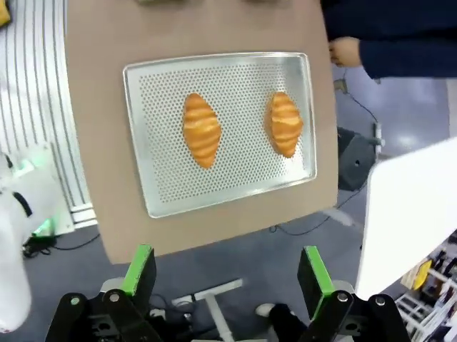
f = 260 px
The longer of the bread seen at 202,130 and the perforated tray seen at 237,83 in real life is the perforated tray.
The perforated tray seen at 237,83 is offset from the bread seen at 202,130, in the camera's directions, by 66 millimetres right, 108 millimetres up and 49 millimetres forward.
